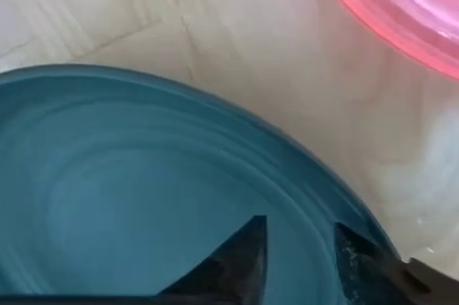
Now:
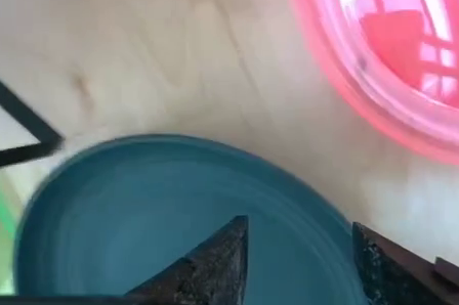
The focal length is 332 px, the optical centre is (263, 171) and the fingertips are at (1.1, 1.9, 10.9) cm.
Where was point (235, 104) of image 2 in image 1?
[176, 15]
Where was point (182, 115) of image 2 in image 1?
[105, 34]
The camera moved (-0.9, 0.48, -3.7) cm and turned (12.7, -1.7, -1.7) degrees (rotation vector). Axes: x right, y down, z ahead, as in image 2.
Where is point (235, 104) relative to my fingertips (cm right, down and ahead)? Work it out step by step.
Same point in image 1: (176, 15)
Lens distortion: small
With the camera's turn undone = (176, 15) rotated by (-12.7, 1.7, 1.7) degrees = (196, 96)
Shift in x = 196 - 235 = -39 px
Pixels from centre = 196 - 263 = -67 px
Depth = (focal length · move right - pixels from centre · move ahead) / shift = (332 · (-0.9) - (-67) · (-3.7)) / (-39) = (-298.8 - 247.9) / (-39) = -546.7 / (-39) = 14.0 cm
Right of the camera = (x - centre x) · depth / focal length = (235 - 263) · 14.0 / 332 = -1.2 cm
Down from the camera = (y - centre y) · depth / focal length = (104 - 171) · 14.0 / 332 = -2.8 cm
Offset = (right, down, depth) - fingertips = (-1.2, -2.8, 14.0) - (1.1, 1.9, 10.9) = (-2.3, -4.7, 3.1) cm
Between the fingers? no
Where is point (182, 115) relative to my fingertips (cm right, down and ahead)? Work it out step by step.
Same point in image 1: (105, 34)
Lens distortion: small
With the camera's turn undone = (105, 34) rotated by (-12.7, 1.7, 1.7) degrees = (129, 111)
Shift in x = 129 - 182 = -53 px
Pixels from centre = 129 - 263 = -134 px
Depth = (focal length · move right - pixels from centre · move ahead) / shift = (332 · (-0.9) - (-134) · (-3.7)) / (-53) = (-298.8 - 495.8) / (-53) = -794.6 / (-53) = 15.0 cm
Right of the camera = (x - centre x) · depth / focal length = (182 - 263) · 15.0 / 332 = -3.7 cm
Down from the camera = (y - centre y) · depth / focal length = (115 - 171) · 15.0 / 332 = -2.5 cm
Offset = (right, down, depth) - fingertips = (-3.7, -2.5, 15.0) - (1.1, 1.9, 10.9) = (-4.8, -4.4, 4.1) cm
Between the fingers? no
